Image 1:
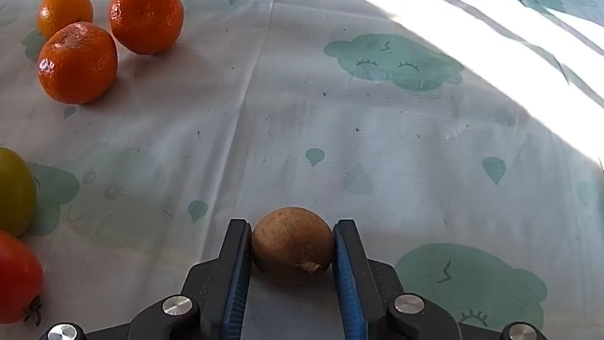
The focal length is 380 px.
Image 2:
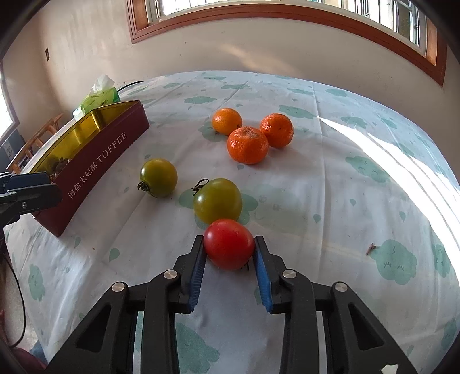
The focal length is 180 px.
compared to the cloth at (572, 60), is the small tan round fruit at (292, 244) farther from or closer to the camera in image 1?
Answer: Closer
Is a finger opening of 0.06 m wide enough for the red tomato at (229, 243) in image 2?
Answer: Yep
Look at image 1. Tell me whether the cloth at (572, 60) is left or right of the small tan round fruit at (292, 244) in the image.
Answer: Right
